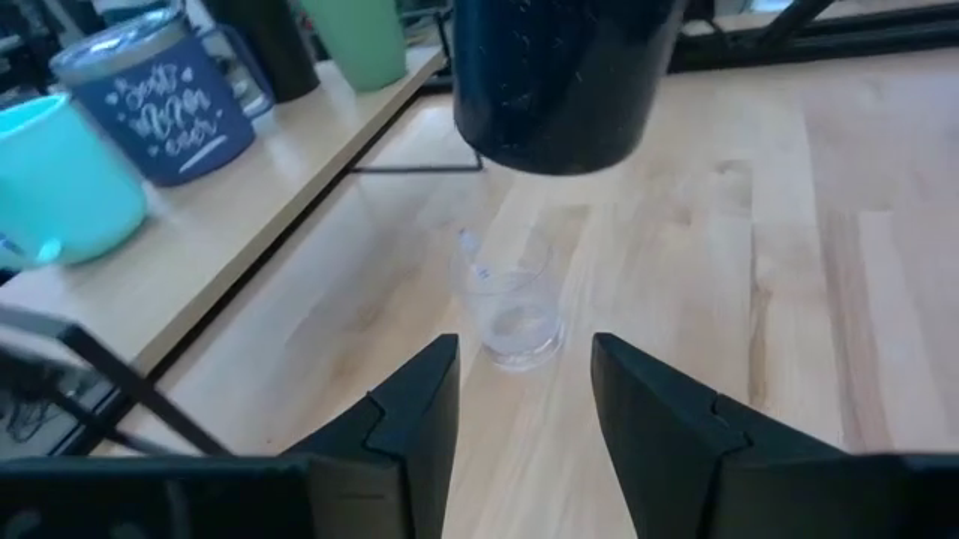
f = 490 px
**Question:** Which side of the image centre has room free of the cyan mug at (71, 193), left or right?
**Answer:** right

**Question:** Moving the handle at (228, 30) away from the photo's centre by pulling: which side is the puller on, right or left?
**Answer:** left

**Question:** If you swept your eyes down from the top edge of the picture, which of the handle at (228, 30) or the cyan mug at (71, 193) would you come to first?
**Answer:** the handle

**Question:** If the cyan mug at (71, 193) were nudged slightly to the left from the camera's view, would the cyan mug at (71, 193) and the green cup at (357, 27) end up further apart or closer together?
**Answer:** further apart

